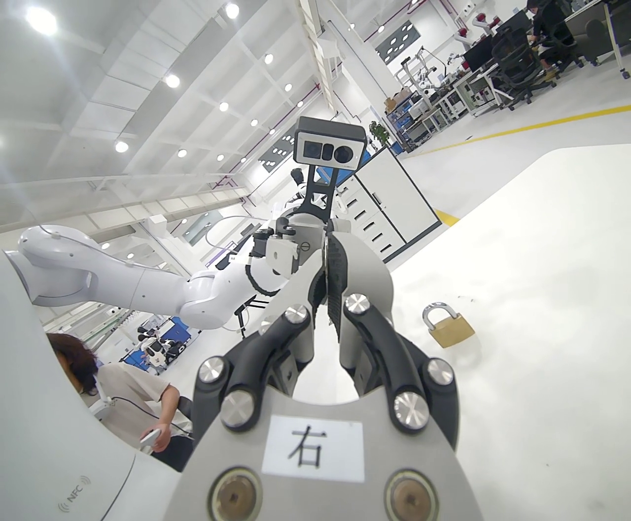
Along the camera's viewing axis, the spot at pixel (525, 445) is 17.6 centimeters out.
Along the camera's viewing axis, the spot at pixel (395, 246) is 228.3 centimeters out.
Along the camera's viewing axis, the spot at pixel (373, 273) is 11.3 centimeters out.
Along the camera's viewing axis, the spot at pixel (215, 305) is 46.2 centimeters out.
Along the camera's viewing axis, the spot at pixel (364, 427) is 6.3 centimeters out.
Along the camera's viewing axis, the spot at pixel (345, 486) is 5.2 centimeters out.
